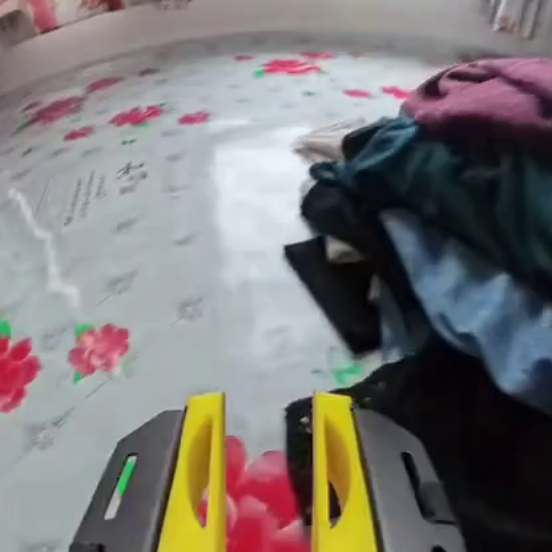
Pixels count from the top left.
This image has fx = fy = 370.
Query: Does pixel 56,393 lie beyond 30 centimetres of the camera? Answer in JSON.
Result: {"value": true}
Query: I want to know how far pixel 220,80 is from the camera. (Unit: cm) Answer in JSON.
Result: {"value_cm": 115}
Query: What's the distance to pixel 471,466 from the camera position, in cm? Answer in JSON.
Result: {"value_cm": 27}
